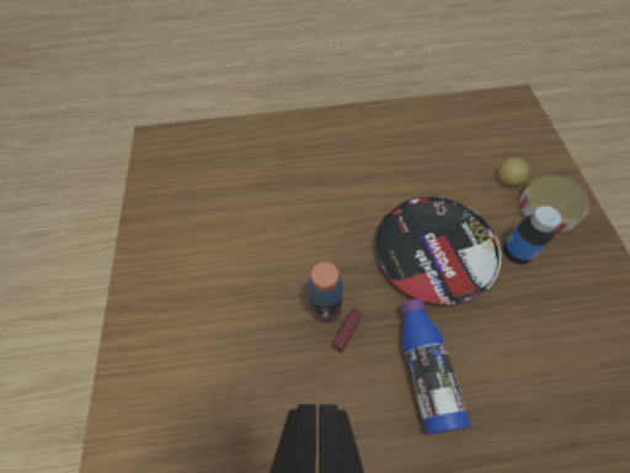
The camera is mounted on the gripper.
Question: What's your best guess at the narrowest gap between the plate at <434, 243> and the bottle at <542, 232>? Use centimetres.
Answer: 1.3 cm

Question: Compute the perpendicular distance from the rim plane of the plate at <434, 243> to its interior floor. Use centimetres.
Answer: 1.5 cm

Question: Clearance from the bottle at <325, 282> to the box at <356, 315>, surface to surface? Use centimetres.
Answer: 1.4 cm

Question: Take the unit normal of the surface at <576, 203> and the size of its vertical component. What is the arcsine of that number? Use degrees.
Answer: 90 degrees

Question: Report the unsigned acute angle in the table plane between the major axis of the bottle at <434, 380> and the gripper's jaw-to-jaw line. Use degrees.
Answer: 80 degrees

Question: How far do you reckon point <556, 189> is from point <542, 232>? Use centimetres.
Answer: 12.5 cm

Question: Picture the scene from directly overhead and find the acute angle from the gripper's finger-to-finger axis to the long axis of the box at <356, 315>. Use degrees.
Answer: 60 degrees

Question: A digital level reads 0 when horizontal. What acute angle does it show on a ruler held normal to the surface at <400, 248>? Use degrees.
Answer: 90 degrees

